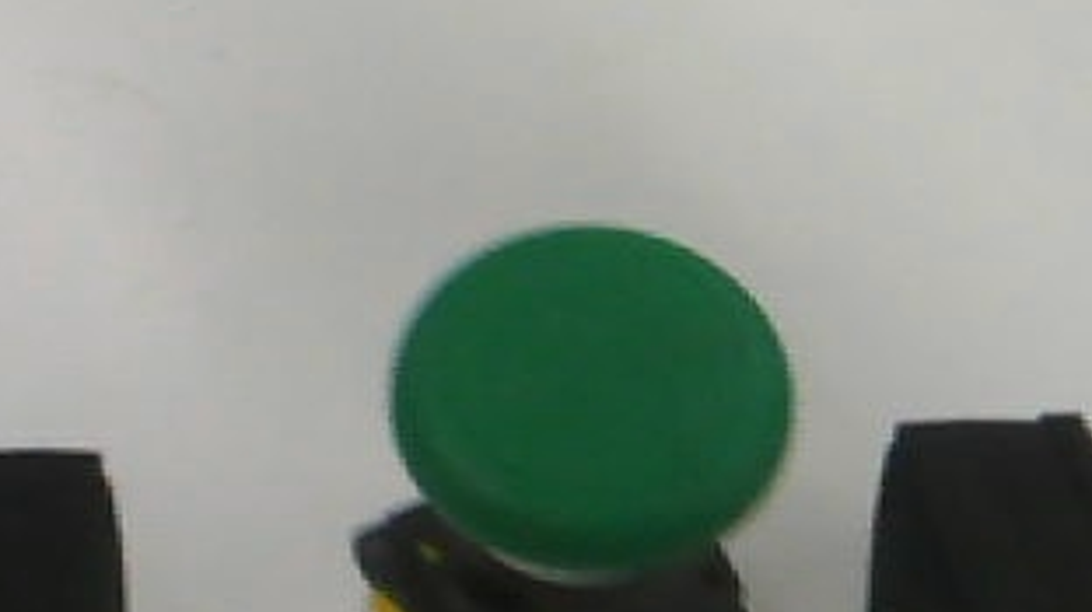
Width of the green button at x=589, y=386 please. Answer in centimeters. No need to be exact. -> 4 centimeters
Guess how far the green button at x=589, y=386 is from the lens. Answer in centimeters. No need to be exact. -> 17 centimeters
